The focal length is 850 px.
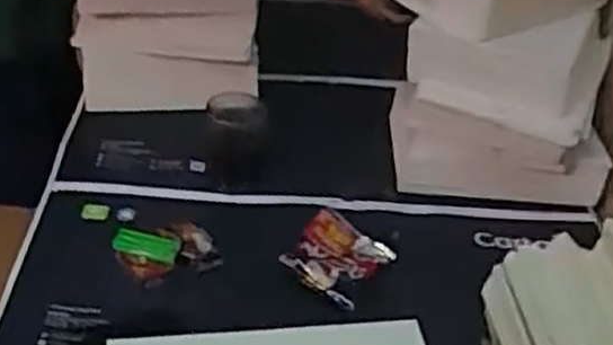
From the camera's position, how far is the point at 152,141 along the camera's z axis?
1.02m

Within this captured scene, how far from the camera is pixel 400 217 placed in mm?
933

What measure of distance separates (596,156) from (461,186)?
14.9cm

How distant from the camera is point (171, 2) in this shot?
1049 millimetres

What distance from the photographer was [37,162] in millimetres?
1270

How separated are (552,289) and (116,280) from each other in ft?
1.34

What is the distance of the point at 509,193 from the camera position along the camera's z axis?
948mm

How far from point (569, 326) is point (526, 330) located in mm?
29

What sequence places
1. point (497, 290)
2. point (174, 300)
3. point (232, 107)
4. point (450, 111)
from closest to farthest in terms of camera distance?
point (497, 290) < point (174, 300) < point (450, 111) < point (232, 107)

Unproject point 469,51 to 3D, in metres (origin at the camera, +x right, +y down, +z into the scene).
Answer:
(0.171, -0.128, 0.906)

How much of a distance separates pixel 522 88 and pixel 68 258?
485mm

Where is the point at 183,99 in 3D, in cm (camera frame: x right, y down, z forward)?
(-15.9, -9.4, 108.1)

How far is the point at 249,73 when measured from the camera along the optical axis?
1098mm

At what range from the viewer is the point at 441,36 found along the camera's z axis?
2.991 ft

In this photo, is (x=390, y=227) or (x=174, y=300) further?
(x=390, y=227)

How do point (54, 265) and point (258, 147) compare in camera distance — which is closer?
point (54, 265)

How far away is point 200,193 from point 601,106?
457 mm

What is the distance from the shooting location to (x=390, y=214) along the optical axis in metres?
0.94

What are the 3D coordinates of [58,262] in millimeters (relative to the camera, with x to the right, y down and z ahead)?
(-245, 88, 822)

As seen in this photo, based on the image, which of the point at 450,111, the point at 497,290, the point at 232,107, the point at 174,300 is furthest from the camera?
the point at 232,107

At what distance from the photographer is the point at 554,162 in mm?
907

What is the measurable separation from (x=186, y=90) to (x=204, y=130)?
0.09 m

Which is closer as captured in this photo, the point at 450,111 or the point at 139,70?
the point at 450,111
